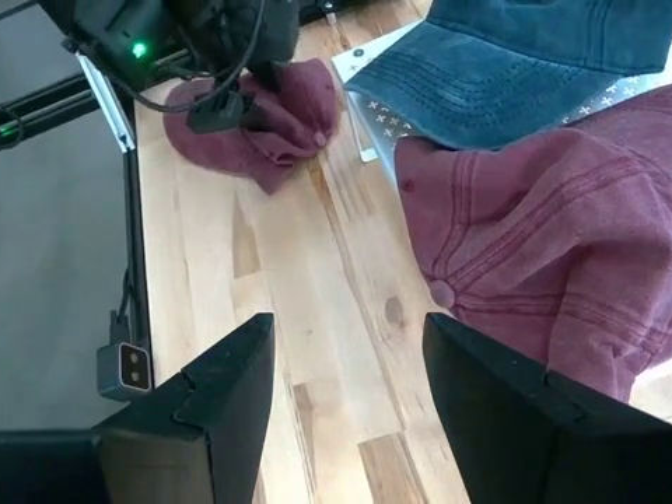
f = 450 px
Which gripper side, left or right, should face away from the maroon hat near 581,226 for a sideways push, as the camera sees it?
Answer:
Left
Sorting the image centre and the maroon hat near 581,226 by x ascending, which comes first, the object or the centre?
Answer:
The centre
